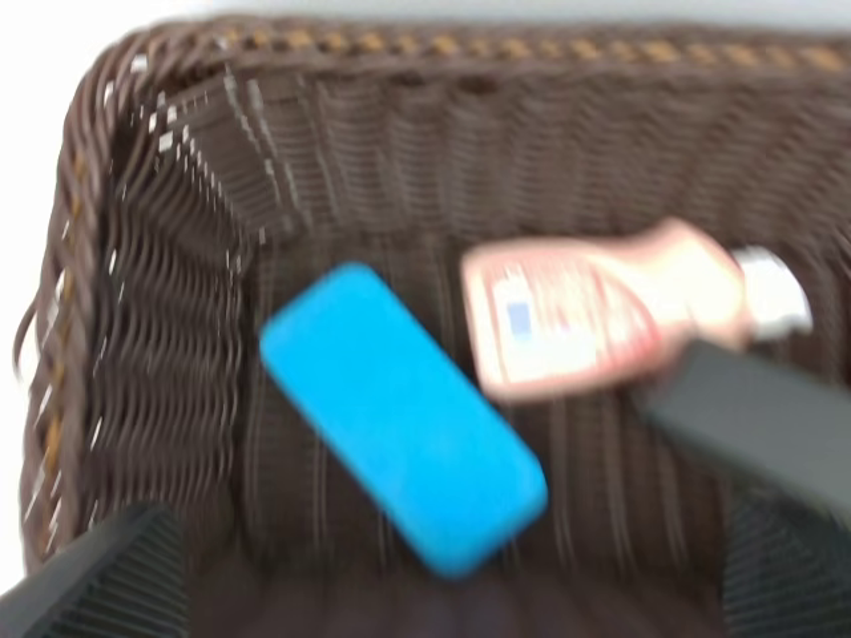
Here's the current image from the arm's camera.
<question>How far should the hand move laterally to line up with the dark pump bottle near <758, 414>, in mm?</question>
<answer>right by 89 mm</answer>
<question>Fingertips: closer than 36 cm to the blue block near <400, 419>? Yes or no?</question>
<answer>yes</answer>
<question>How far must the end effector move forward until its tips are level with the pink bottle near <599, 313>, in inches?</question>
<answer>~5.9 in</answer>
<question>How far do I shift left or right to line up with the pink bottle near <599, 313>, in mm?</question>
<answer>right by 53 mm</answer>
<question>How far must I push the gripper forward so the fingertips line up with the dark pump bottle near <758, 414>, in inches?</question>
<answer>~3.9 in</answer>
